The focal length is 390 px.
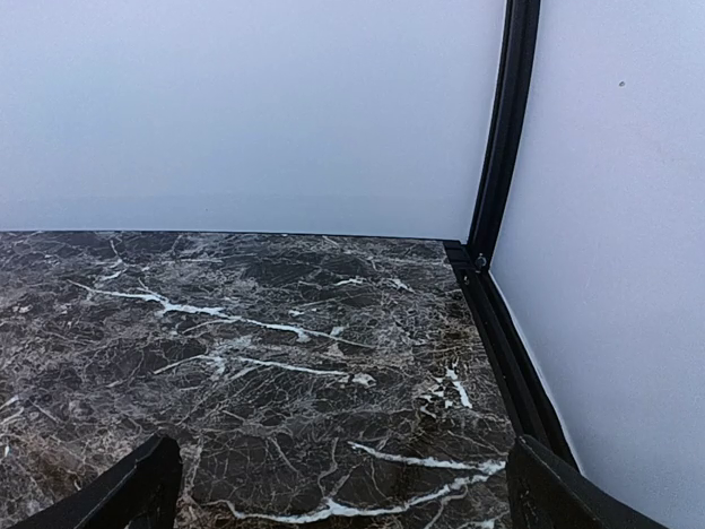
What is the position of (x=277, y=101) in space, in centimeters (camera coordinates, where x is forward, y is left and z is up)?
(40.6, 8.4, 18.5)

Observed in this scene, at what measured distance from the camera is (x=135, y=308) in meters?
0.321

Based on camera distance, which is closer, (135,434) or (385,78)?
(135,434)

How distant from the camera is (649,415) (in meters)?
0.193

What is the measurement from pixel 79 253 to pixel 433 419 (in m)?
0.431

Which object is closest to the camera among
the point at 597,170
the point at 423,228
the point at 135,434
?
the point at 135,434

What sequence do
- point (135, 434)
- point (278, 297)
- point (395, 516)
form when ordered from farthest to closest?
1. point (278, 297)
2. point (135, 434)
3. point (395, 516)

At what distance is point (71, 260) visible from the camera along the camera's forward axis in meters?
0.377

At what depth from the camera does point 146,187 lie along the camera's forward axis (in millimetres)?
449

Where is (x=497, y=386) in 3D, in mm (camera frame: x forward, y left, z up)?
(274, -112, -93)

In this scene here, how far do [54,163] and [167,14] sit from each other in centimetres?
26.3

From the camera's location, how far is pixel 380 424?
0.796ft

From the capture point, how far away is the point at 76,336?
0.280 metres

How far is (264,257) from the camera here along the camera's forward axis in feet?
1.336

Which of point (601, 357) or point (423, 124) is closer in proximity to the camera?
point (601, 357)

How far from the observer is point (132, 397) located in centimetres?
23.8

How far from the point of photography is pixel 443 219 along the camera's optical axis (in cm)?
49.1

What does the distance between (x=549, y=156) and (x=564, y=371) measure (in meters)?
0.213

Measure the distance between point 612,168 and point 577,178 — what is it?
0.163 ft

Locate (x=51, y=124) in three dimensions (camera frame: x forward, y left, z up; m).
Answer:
(0.389, 0.406, 0.190)

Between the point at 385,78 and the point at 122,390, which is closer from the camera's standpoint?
the point at 122,390

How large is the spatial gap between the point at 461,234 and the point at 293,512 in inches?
15.97

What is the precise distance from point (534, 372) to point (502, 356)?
0.047 metres
